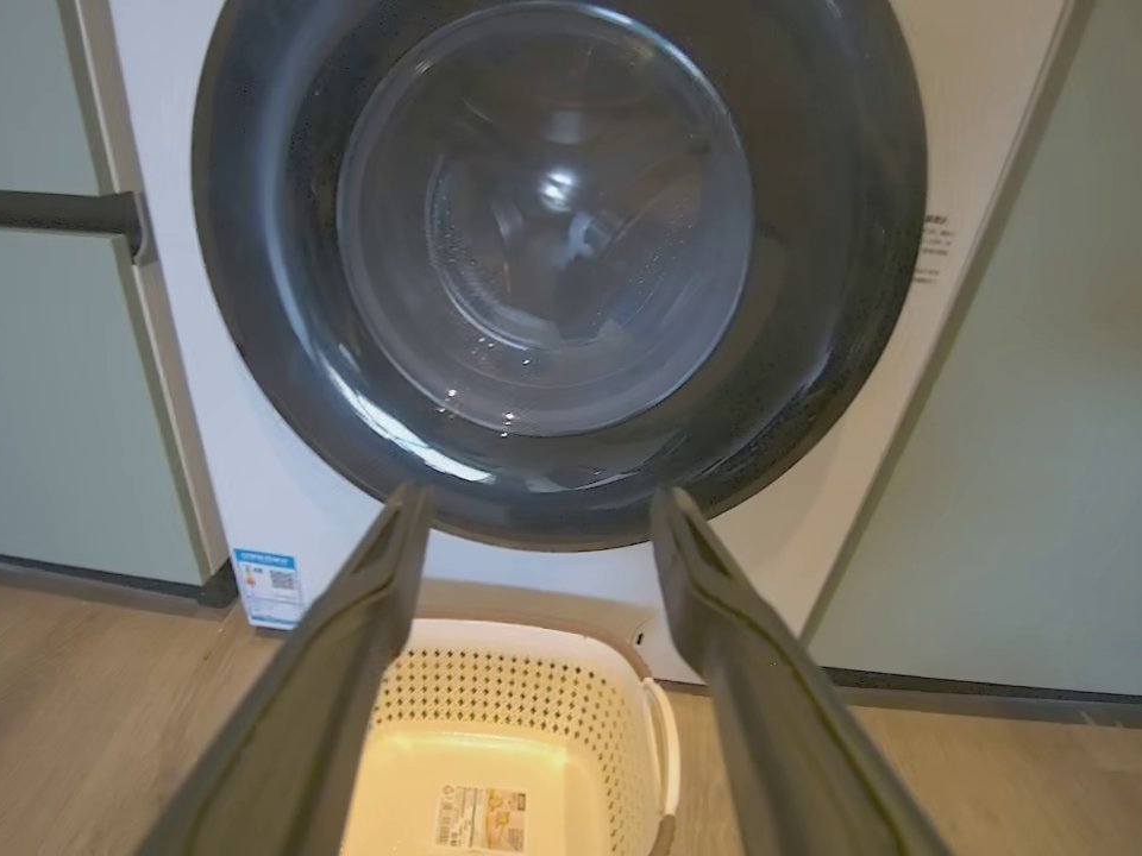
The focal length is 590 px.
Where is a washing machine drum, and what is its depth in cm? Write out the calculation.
Pixel: (564, 206)
Opposite edges: (209, 274), (910, 274)
Size in pixels = 910 - 209 = 701 px
Physical size ≈ 47.6 cm
Distance from the camera = focal length × physical size / size in pixels = 590 × 47.6 / 701 = 40.1 cm
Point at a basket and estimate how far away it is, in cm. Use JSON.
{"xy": [521, 735], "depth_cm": 59.4}
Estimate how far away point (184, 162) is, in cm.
41.6
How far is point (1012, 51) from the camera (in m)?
0.324
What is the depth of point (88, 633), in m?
0.697
